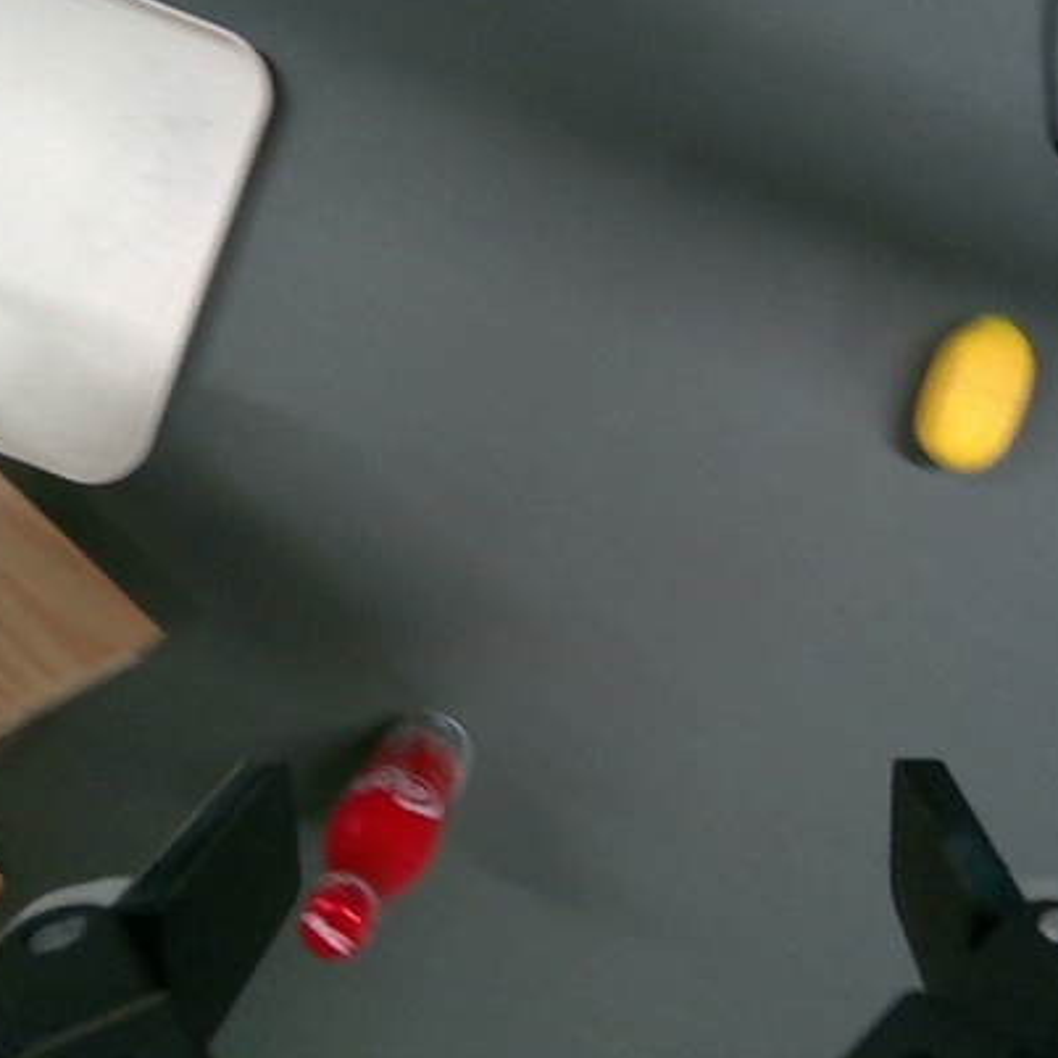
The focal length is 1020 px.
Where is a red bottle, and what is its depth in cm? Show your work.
Location: (385, 819)
Endpoints: (333, 811), (429, 859)
Size in the image = √((429 - 333)² + (859 - 811)²) = 107 px
Real size ≈ 5.3 cm
Depth = focal length × real size / size in the image = 1020 × 5.3 / 107 = 50.5 cm
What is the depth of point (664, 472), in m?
0.60
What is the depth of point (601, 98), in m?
0.57
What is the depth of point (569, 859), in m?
0.62
